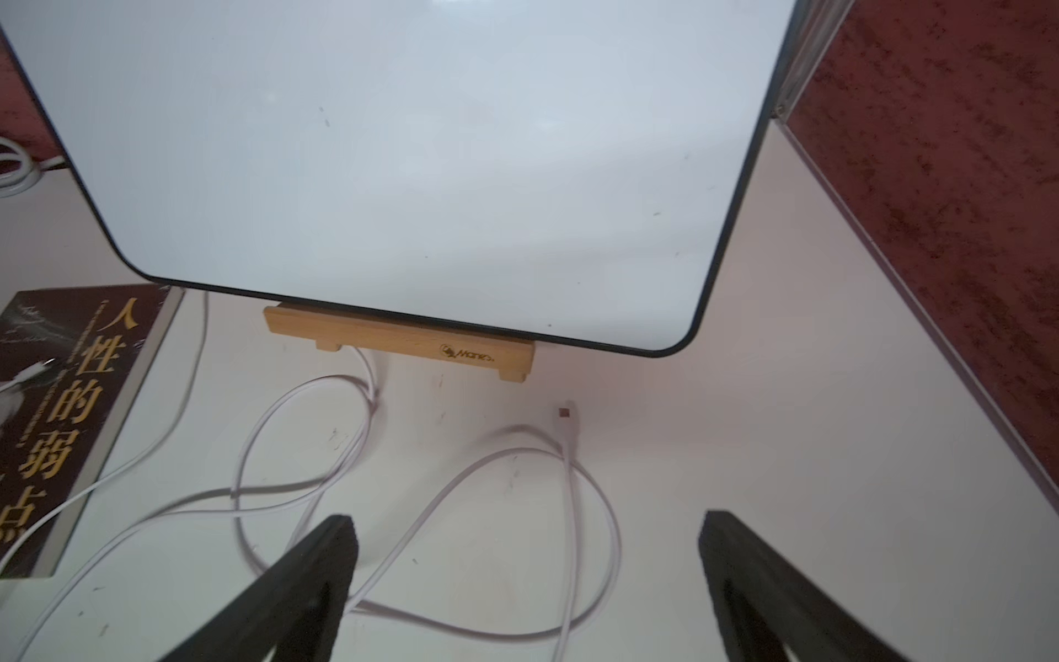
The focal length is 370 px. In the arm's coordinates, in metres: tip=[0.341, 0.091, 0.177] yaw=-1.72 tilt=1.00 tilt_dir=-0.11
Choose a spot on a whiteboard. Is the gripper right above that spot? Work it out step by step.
Whiteboard: at (401, 144)
Going straight down, the gripper lands at: (541, 552)
Gap right in the picture ≈ -0.069 m
Gap up in the picture ≈ 0.178 m
Picture right, in the arm's axes = (cos(yaw), sin(yaw)) = (cos(-1.72), sin(-1.72)) = (-0.149, -0.989)
Picture up, in the arm's axes = (-sin(yaw), cos(yaw)) = (0.989, -0.149)
Move = gap right × picture right + gap up × picture up = -0.069 × (-0.149, -0.989) + 0.178 × (0.989, -0.149) = (0.186, 0.042) m
Target = tip + move = (0.341, 0.091) + (0.186, 0.042) = (0.527, 0.133) m
Distance to move = √(0.186² + 0.042²) = 0.191 m
Lined up (within 0.02 m)? 0.191 ≥ 0.02, so no
